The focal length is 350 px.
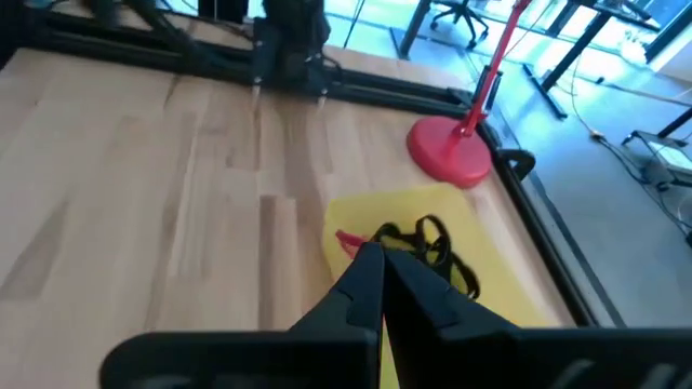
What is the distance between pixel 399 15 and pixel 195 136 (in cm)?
321.7

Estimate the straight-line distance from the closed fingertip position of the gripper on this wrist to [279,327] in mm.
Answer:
269

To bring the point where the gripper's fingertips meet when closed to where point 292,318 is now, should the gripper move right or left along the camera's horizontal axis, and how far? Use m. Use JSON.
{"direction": "left", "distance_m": 0.072}

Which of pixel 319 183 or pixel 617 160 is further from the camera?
pixel 617 160

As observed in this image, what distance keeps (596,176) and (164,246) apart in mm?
2954

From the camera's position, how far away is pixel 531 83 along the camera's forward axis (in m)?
3.299

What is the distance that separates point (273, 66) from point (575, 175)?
2578 millimetres

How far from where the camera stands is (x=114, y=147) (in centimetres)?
41.1

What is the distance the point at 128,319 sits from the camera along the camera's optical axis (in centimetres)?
30.5

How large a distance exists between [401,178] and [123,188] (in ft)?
1.174

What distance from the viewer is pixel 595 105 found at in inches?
133.31

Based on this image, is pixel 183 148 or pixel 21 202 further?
pixel 183 148

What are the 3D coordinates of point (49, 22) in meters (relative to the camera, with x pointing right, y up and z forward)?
(-0.419, 0.239, 0.479)

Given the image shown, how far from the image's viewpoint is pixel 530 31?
406.5 centimetres

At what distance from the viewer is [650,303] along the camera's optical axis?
6.145 ft

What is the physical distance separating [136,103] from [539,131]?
2.879 meters

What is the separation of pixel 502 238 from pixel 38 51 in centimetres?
69.4

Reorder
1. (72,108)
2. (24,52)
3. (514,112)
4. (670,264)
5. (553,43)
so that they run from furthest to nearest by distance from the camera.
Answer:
(553,43) → (514,112) → (670,264) → (24,52) → (72,108)

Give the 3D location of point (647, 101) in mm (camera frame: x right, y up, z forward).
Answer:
(3279, 1061, 3884)

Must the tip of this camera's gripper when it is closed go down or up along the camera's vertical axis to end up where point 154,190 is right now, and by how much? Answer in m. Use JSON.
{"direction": "up", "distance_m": 0.024}

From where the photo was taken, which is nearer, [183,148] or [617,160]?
[183,148]

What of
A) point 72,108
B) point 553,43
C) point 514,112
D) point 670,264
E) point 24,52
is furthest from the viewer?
point 553,43

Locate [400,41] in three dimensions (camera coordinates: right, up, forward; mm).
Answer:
(384, 1258, 2855)

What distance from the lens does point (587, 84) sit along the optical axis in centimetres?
366.7

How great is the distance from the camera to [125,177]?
390 mm

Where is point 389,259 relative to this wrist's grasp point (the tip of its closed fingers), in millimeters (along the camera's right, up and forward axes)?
(-1, 2, -17)

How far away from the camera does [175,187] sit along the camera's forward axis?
402mm
